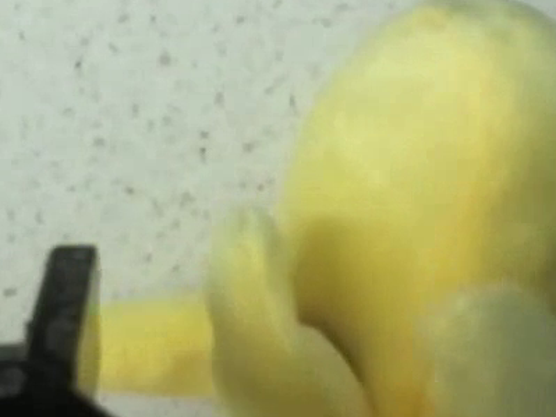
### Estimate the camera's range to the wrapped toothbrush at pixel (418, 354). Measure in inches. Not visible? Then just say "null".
null

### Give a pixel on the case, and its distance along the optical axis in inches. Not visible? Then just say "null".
null

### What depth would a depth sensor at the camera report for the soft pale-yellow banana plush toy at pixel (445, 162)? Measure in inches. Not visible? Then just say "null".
6.3 in

